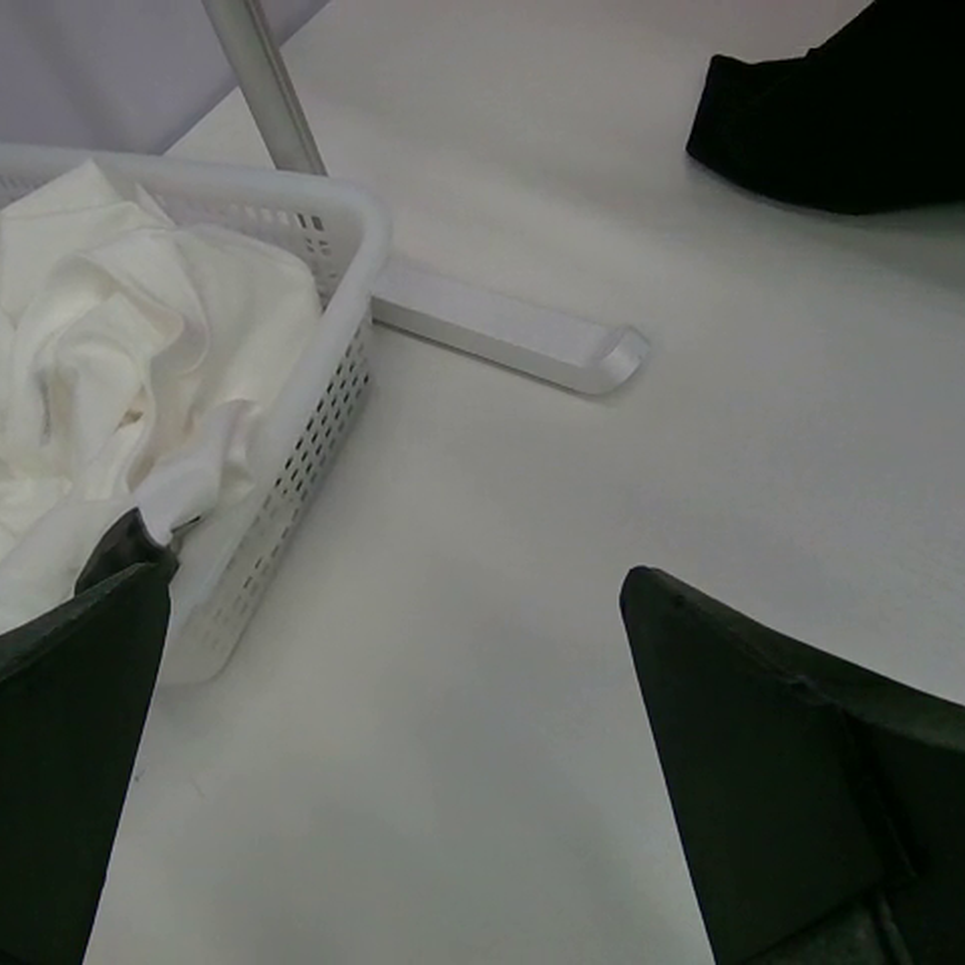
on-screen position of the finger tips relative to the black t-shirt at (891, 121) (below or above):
Below.
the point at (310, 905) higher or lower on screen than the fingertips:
Lower.
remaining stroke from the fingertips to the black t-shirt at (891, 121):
11.5 inches.
